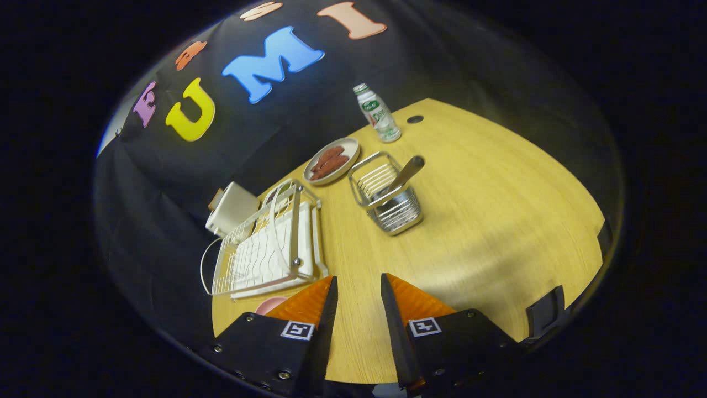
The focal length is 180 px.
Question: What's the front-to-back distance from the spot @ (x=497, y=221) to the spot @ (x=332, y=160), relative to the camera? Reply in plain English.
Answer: Around 12.5 inches, I think.

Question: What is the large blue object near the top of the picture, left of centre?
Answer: It is a blue letter M on the dark backdrop.

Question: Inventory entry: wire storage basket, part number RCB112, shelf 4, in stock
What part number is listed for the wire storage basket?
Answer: The part number listed is RCB112.

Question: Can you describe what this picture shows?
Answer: A wide-angle view over a two-jawed gripper shows a light wooden table with a dish rack, a metal wire basket, a plate of reddish-brown items and a bottle, in front of a dark backdrop with colourful letters.

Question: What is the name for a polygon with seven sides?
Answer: A heptagon

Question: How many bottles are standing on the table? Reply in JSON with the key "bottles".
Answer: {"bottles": 1}

